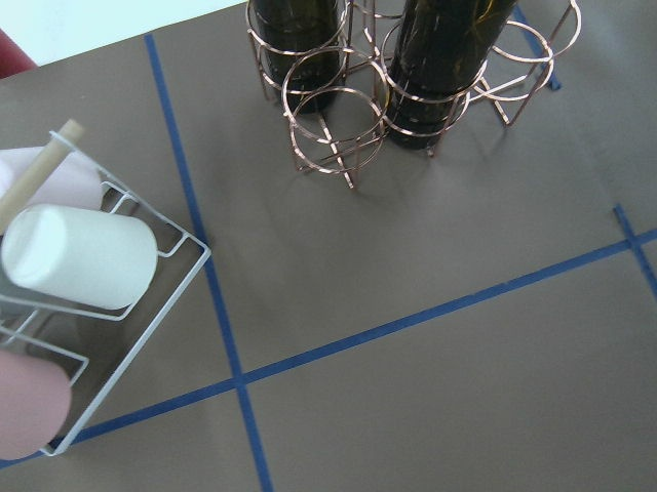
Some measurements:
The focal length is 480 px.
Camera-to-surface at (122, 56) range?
519 mm
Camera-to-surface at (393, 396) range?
434 mm
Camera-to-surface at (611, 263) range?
466 mm
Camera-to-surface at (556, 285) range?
460 mm
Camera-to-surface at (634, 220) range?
476 mm
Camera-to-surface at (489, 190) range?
484 mm
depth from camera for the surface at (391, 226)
474 mm
